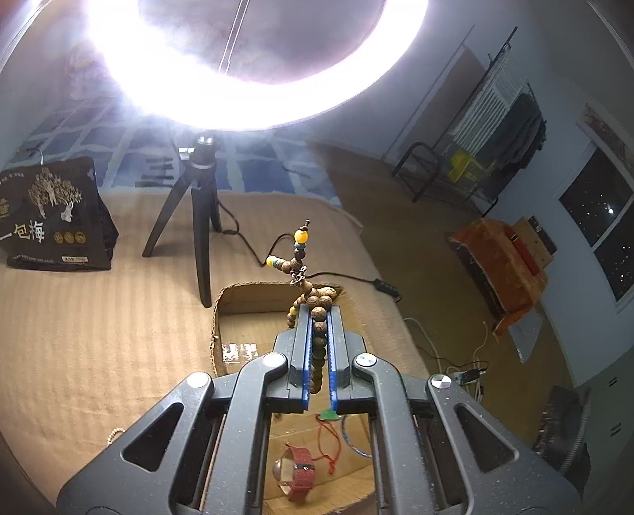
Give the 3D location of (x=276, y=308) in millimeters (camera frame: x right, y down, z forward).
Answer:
(-54, 77, 315)

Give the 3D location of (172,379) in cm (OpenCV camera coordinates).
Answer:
(-16.2, 14.6, 21.0)

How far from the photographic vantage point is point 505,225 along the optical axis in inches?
59.38

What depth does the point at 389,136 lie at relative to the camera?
182.2 cm

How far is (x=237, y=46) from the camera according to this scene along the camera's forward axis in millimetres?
131

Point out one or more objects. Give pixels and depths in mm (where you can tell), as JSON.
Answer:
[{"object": "cardboard box", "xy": [216, 317], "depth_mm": 236}, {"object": "wooden bead string", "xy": [317, 301]}]

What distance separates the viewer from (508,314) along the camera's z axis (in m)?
1.118

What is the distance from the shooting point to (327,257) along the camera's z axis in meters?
0.443

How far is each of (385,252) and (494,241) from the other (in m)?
0.778

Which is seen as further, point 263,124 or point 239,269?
point 239,269

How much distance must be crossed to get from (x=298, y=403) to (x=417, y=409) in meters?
0.039

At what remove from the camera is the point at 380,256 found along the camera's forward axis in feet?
3.598

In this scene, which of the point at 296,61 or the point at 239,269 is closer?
the point at 296,61

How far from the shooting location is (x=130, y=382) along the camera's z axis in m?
0.181

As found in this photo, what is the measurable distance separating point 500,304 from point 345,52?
1.615 m

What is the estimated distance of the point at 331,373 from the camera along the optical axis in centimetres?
7.7

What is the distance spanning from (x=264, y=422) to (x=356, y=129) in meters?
1.924

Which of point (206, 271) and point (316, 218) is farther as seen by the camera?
point (316, 218)
